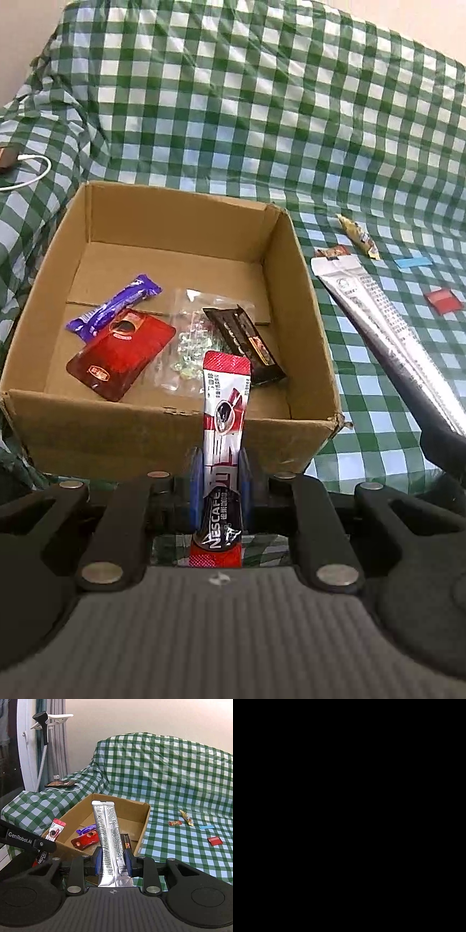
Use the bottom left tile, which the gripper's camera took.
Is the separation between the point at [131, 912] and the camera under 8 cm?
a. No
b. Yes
b. Yes
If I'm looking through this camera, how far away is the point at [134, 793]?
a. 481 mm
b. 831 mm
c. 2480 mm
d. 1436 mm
b. 831 mm
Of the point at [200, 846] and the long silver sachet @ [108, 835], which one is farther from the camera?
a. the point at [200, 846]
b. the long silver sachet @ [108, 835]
a. the point at [200, 846]
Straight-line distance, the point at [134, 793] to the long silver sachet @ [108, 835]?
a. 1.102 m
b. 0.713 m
b. 0.713 m
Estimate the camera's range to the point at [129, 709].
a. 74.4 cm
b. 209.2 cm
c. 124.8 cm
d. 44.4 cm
a. 74.4 cm
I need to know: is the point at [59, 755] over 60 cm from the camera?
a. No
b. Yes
b. Yes
